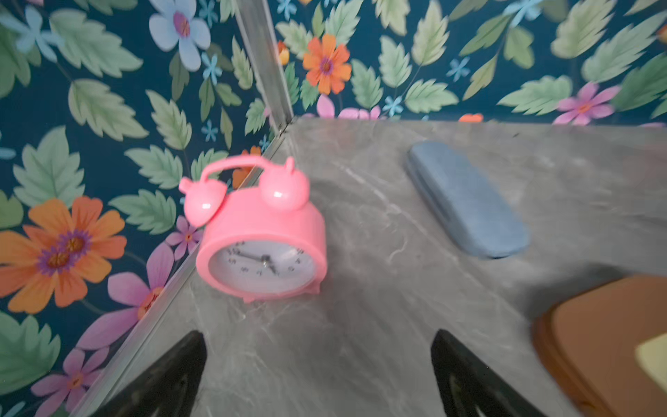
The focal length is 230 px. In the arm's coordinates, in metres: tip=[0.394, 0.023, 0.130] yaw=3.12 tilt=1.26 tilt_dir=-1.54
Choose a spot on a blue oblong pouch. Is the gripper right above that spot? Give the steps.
Blue oblong pouch: pixel (480, 222)
Going straight down, the gripper lands at: (344, 394)
Gap right in the picture ≈ 0.137 m
Gap up in the picture ≈ 0.112 m
Picture right, in the arm's axes = (cos(yaw), sin(yaw)) = (cos(3.12), sin(3.12)) = (-1.000, 0.022)
Picture up, in the arm's axes = (-sin(yaw), cos(yaw)) = (-0.022, -1.000)
Move = gap right * picture right + gap up * picture up = 0.137 * (-1.000, 0.022) + 0.112 * (-0.022, -1.000) = (-0.139, -0.109) m
Goal = tip + move = (0.394, 0.023) + (-0.139, -0.109) = (0.255, -0.086) m
Distance to move = sqrt((-0.139)^2 + (-0.109)^2) = 0.177 m
Lined up (within 0.02 m)? 0.177 >= 0.02, so no
